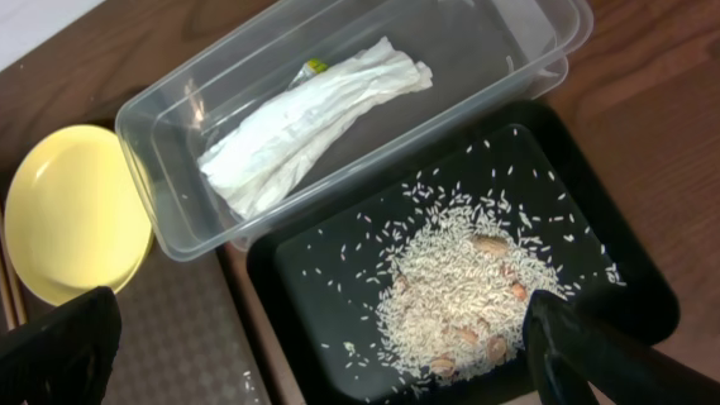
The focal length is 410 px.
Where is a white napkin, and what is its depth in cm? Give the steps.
Position in the image: (257, 163)
Endpoints: (218, 193), (401, 53)
Apparent size = √((401 − 218)² + (193 − 53)²) = 230 px
Actual size ≈ 19.4 cm
Depth = focal length × actual size / apparent size = 410 × 19.4 / 230 = 34.6 cm
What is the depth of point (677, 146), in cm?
30.8
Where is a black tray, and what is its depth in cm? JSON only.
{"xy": [313, 314], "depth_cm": 36.5}
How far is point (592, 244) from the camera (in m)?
0.31
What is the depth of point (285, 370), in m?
0.36
